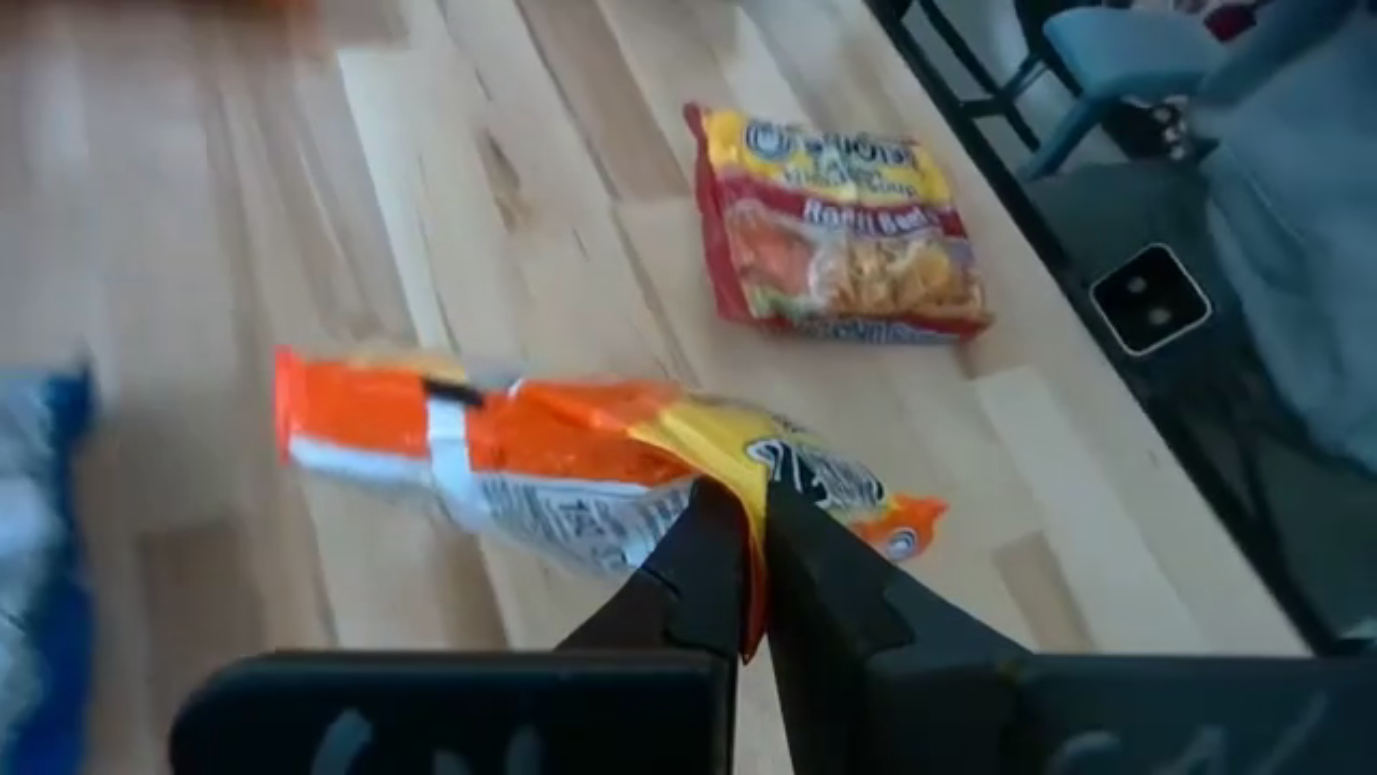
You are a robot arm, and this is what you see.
Question: Is the orange-and-yellow packet near (562, 461) a place that the orange ramen packet near (833, 233) reaches by moving closer to the camera or farther from the camera?
Answer: closer

Question: Given the orange-and-yellow packet near (562, 461), is the orange ramen packet near (833, 233) left or right of it in the image?
Answer: right

Question: Toward the orange-and-yellow packet near (562, 461) in the image: is the orange ramen packet near (833, 233) moved up or down?
Answer: down

Question: Is the orange ramen packet near (833, 233) thinner than 20 cm in width? Answer yes or no.
Answer: yes

